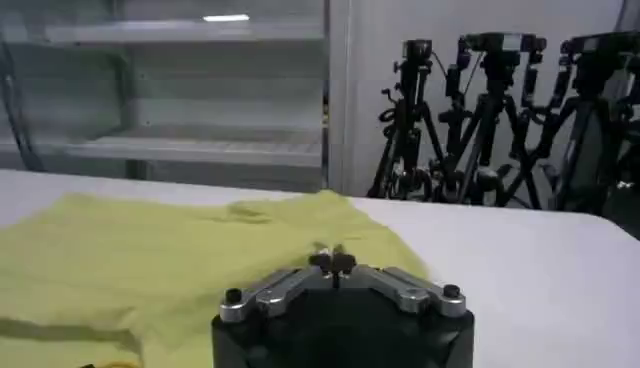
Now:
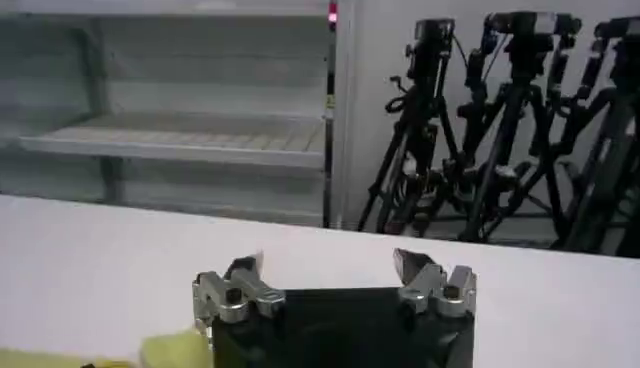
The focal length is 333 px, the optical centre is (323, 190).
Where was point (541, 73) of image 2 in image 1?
[512, 84]
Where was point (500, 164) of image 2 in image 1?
[481, 165]
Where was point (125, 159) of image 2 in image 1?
[150, 164]
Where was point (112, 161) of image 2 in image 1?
[138, 166]
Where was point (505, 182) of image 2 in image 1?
[488, 182]
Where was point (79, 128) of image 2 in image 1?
[113, 138]
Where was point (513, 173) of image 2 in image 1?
[495, 174]
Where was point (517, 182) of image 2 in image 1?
[499, 182]
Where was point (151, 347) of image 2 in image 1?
[191, 249]
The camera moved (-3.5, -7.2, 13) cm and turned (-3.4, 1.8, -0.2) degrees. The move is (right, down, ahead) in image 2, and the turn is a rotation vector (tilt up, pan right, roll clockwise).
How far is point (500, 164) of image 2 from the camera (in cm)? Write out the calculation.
Same point in image 1: (481, 165)
Lens distortion: small
With the camera's turn undone = (481, 165) rotated by (3.4, -1.8, 0.2) degrees = (469, 146)
Shift in x = 469 - 500 = -31 px
Pixels from centre = 469 - 323 = 146 px
Depth = (focal length * move right - pixels from centre * move ahead) / shift = (333 * (-3.5) - 146 * 13) / (-31) = (-1165.5 - 1898) / (-31) = -3063.5 / (-31) = 98.8 cm
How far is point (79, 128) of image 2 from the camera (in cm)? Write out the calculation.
Same point in image 1: (113, 138)
Lens distortion: small
With the camera's turn undone = (113, 138) rotated by (3.4, -1.8, 0.2) degrees = (96, 115)
Shift in x = 96 - 79 = 17 px
Pixels from centre = 96 - 323 = -227 px
Depth = (focal length * move right - pixels from centre * move ahead) / shift = (333 * (-3.5) - (-227) * 13) / 17 = (-1165.5 - (-2951)) / 17 = 1785.5 / 17 = 105.0 cm
